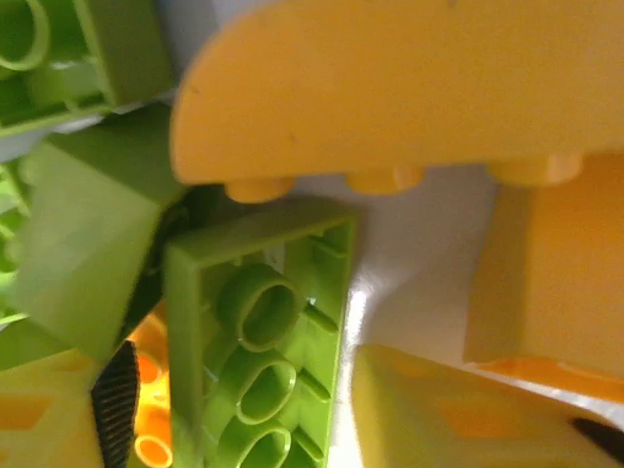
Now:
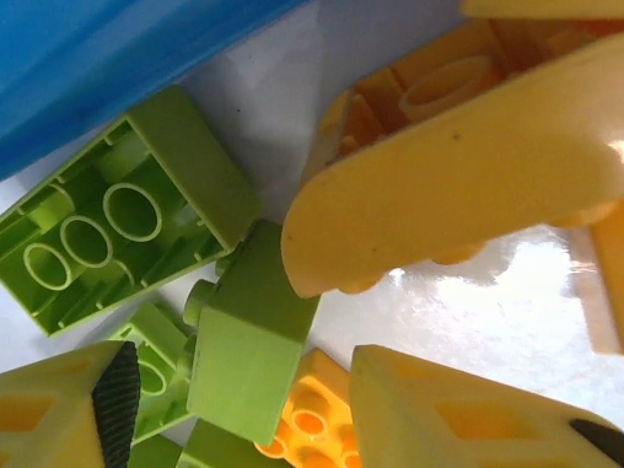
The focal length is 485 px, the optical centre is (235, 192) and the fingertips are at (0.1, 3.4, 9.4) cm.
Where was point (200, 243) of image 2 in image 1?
[82, 92]
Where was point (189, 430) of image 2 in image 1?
out of view
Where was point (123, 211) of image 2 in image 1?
out of view
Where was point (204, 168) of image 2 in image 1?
[120, 5]
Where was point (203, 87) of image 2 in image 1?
out of view
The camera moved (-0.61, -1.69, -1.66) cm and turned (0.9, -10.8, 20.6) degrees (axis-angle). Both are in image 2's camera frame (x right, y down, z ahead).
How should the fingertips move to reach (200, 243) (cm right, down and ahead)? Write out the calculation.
In image 1: (82, 92)
Lens distortion: small
Without the rotation = (82, 92) rotated by (-0.9, 10.8, -20.6) degrees = (154, 146)
Parallax in y = 146 − 243 = -97 px
Pixels from centre = 146 − 192 = -46 px
Depth = (focal length × move down − pixels from centre × move ahead) / parallax = (485 × (-1.69) − (-46) × (-1.66)) / (-97) = (-819.65 − 76.36) / (-97) = -896.01 / (-97) = 9.2 cm
Right of the camera = (x − centre x) × depth / focal length = (200 − 235) × 9.2 / 485 = -0.7 cm
Down from the camera = (y − centre y) × depth / focal length = (243 − 192) × 9.2 / 485 = 1.0 cm
From the fingertips = (right, down, depth) − fingertips = (-0.7, 1.0, 9.2) − (0.1, 3.4, 9.4) = (-0.8, -2.4, -0.2) cm
Is that point where the fingertips would close? no
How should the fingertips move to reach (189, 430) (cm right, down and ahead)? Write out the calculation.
In image 1: out of view, so can't triangulate
Estimated depth ≈ 15.6 cm
Right of the camera = (x − centre x) × depth / focal length = (189 − 235) × 15.6 / 485 = -1.5 cm
Down from the camera = (y − centre y) × depth / focal length = (430 − 192) × 15.6 / 485 = 7.7 cm
From the fingertips = (right, down, depth) − fingertips = (-1.5, 7.7, 15.6) − (0.1, 3.4, 9.4) = (-1.6, 4.3, 6.2) cm
Is that point where the fingertips would close? no
